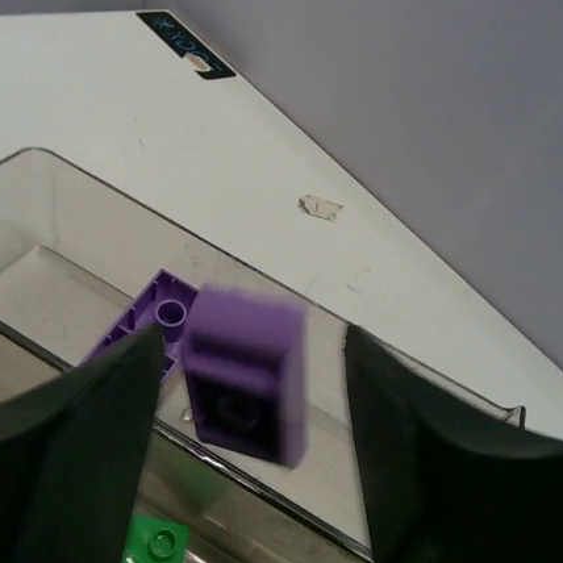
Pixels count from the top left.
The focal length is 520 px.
### Align with the green lego at (155, 547): left or right?
Left.

### How far left or right should I steer the arm to line up with the purple lego at (166, 299)?
Left 4 cm.

### Tell me whether the jaws would still fall short of the purple lego at (166, 299) once pushed 7.4 cm along their axis.
No.

